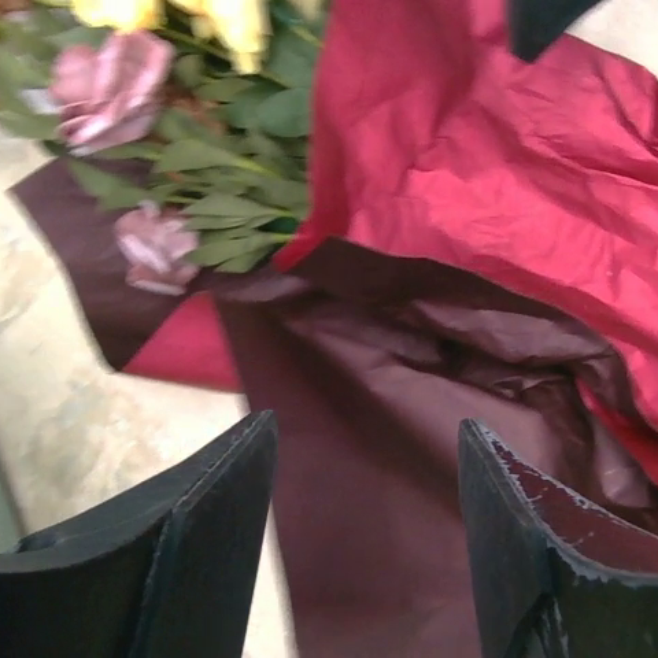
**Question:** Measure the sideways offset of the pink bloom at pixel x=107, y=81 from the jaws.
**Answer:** 10.7 cm left

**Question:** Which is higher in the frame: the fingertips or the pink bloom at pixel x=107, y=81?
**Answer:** The pink bloom at pixel x=107, y=81

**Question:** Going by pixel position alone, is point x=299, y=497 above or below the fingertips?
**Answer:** Below

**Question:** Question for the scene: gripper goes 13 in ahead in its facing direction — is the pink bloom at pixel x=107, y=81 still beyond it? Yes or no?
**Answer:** No

